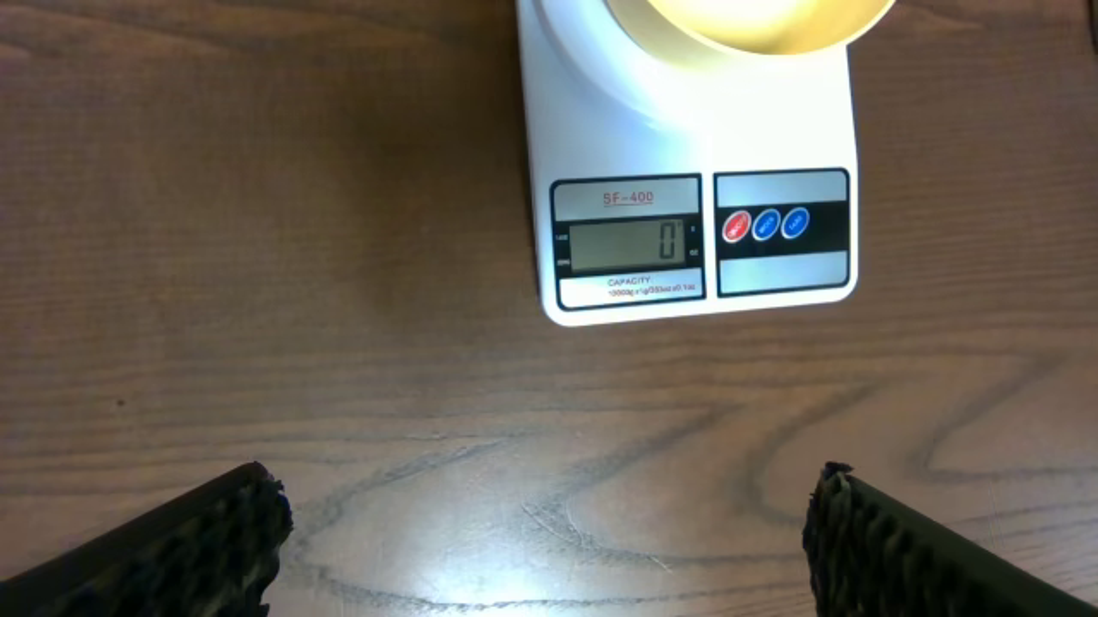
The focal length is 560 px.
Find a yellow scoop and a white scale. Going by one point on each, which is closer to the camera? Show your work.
Yellow scoop: pixel (688, 31), depth ≈ 17.9 cm
White scale: pixel (695, 161), depth ≈ 24.3 cm
Comparison: 17.9 < 24.3
Answer: yellow scoop
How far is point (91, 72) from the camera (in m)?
0.23
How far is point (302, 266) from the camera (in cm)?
23.8
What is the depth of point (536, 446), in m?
0.25
